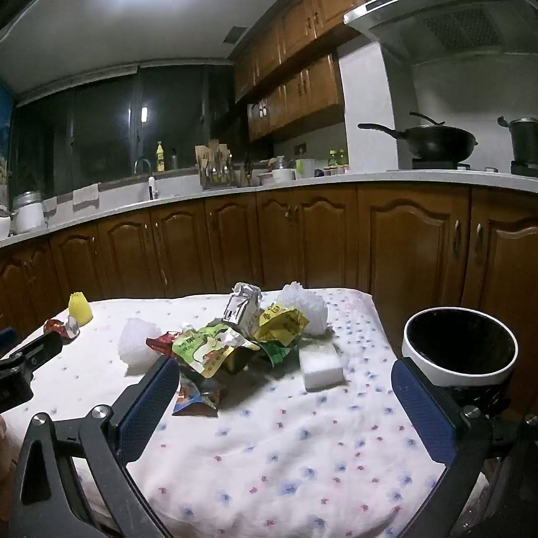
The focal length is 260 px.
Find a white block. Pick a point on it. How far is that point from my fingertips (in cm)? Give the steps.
Where the fingertips would meet: pixel (285, 354), depth ≈ 12.9 cm
White block: pixel (322, 366), depth ≈ 30.0 cm
Ahead = object depth - fingertip depth = 30.0 - 12.9 = 17.1 cm
Right of the fingertips ≈ 4.7 cm
Down from the fingertips ≈ 6.5 cm
Total distance = √(ahead² + right² + down²) = √(17.1² + 4.7² + 6.5²) = 18.9 cm
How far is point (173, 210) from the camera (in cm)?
142.4
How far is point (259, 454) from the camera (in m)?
0.211
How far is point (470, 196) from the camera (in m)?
0.534
